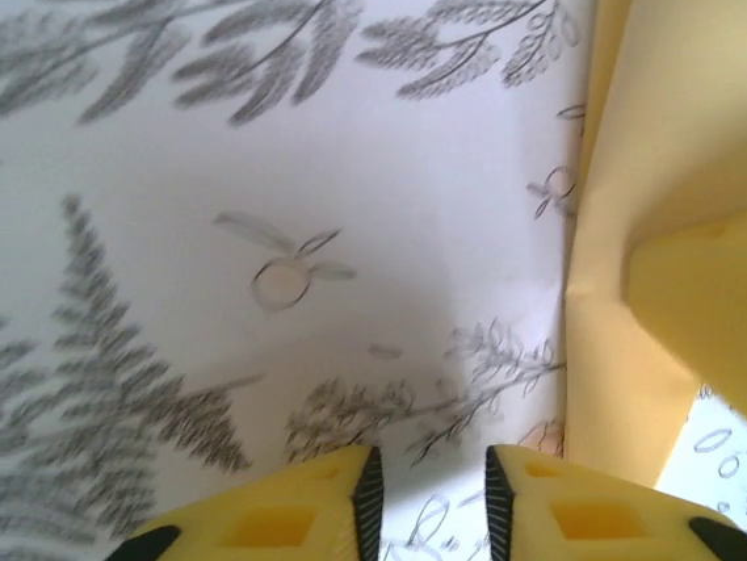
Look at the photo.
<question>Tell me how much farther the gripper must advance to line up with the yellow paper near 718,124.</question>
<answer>About 1.6 centimeters along the axis.</answer>
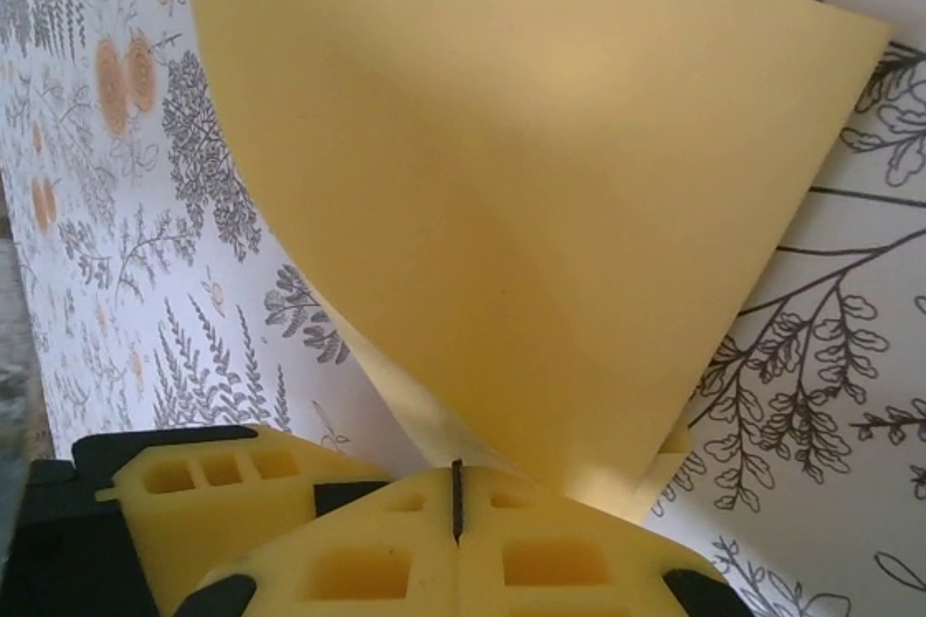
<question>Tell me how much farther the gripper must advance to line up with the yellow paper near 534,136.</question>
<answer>About 2.6 centimeters along the axis.</answer>
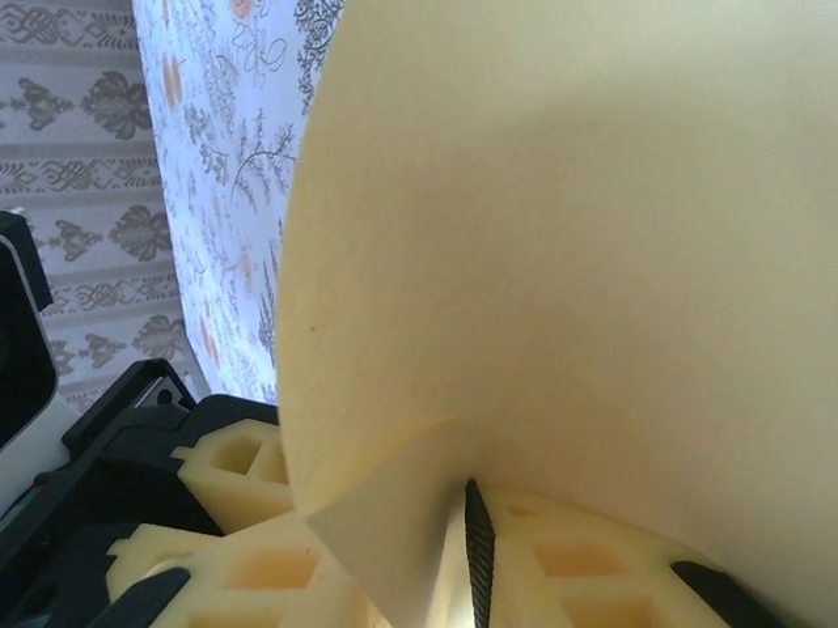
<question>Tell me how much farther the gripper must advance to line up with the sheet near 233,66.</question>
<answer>About 16.0 centimeters along the axis.</answer>
